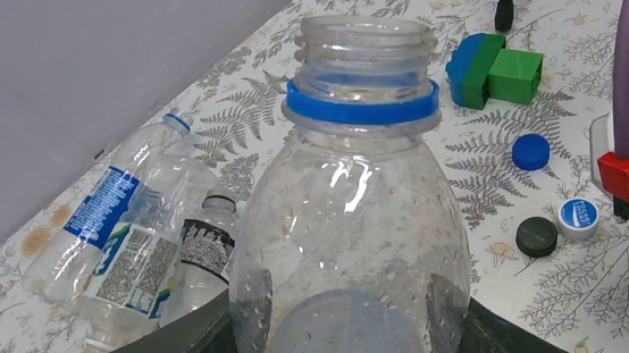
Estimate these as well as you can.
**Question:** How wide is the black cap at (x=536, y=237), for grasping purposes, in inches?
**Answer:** 1.2 in

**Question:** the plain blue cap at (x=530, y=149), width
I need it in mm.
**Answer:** 29 mm or so.

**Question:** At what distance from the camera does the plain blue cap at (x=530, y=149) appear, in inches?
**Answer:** I'd estimate 14.6 in.

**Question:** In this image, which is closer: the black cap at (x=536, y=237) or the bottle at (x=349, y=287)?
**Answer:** Should be the bottle.

